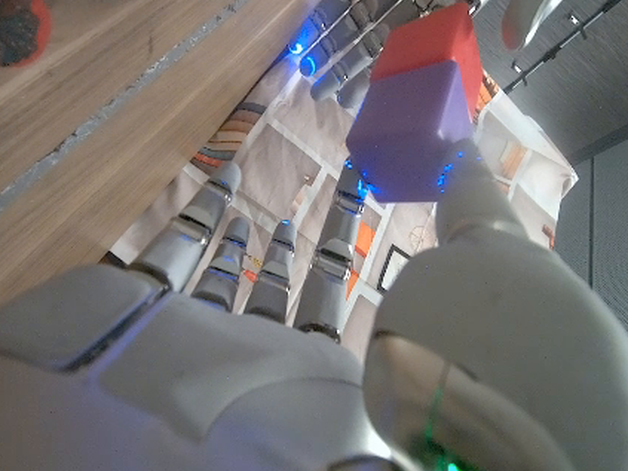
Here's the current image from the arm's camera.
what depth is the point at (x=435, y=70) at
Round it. 14 cm.
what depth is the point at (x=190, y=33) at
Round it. 34 cm.
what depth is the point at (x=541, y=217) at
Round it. 90 cm.
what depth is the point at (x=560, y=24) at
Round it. 160 cm.
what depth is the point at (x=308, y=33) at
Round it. 24 cm.
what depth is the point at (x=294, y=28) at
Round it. 69 cm.
